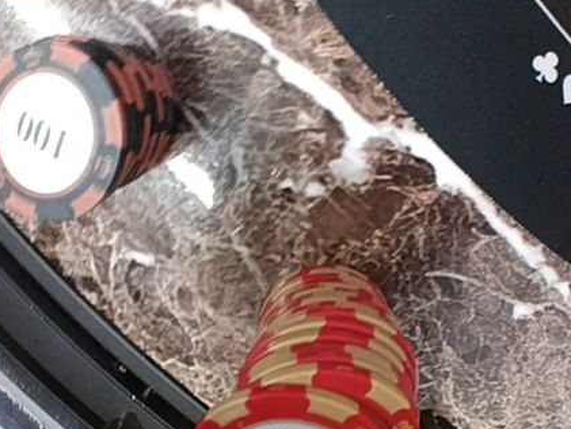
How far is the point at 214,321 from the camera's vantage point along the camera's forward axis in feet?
0.463

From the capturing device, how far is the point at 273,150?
0.410 ft

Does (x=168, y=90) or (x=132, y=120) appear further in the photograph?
(x=168, y=90)

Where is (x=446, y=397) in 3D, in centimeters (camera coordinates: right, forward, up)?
(5.6, 14.5, -6.3)

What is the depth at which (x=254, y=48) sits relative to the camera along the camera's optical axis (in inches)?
4.62

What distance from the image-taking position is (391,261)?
0.132m

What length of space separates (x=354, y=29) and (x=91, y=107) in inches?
2.69

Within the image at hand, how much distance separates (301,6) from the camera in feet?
0.372

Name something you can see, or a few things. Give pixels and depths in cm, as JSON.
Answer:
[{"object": "black mat", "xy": [506, 2], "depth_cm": 10.7}, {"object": "table", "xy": [263, 193], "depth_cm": 12.9}]

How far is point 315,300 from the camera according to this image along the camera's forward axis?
0.106 meters

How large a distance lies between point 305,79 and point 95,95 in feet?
0.183

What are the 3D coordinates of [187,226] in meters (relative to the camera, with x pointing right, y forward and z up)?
(-0.028, 0.133, -0.003)

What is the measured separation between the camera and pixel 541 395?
144 mm

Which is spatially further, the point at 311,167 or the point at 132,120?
the point at 311,167

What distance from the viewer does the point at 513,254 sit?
0.425ft

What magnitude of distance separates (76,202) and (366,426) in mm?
74

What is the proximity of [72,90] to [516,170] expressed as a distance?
0.377 feet

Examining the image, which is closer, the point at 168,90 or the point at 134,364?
the point at 168,90
